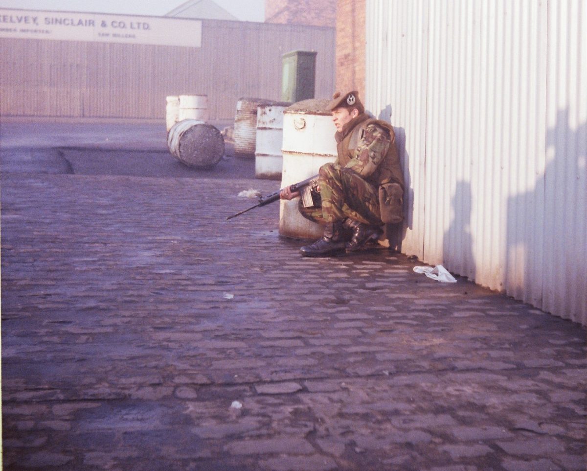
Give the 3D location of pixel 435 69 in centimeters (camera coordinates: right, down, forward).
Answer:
(123, -144, 618)

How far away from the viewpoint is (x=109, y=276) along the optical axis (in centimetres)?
555

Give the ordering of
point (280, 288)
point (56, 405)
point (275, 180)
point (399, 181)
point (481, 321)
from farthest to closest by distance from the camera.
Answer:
point (275, 180), point (399, 181), point (280, 288), point (481, 321), point (56, 405)

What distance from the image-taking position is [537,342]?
13.4ft

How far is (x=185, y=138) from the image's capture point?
14617mm

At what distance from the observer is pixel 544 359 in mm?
3773

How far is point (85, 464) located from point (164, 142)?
18817 millimetres

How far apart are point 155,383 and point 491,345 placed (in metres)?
1.90

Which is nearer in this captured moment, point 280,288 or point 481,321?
point 481,321

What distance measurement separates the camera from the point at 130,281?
5402 millimetres

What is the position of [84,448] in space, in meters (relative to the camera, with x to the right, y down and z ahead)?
(-0.76, 0.78, 2.59)

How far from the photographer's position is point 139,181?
12.7m

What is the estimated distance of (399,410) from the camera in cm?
304

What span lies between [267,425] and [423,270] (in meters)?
3.40

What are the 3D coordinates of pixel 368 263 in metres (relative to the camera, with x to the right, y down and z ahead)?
(0.68, 0.25, 6.49)

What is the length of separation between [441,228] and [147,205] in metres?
4.97

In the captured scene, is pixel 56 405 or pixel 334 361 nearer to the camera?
pixel 56 405

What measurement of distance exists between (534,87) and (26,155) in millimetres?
12819

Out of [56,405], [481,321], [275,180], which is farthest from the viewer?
[275,180]

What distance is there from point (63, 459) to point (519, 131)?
3719mm

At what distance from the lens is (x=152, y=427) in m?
2.79

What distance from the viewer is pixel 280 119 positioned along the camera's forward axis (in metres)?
13.0

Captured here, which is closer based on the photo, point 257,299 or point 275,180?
point 257,299
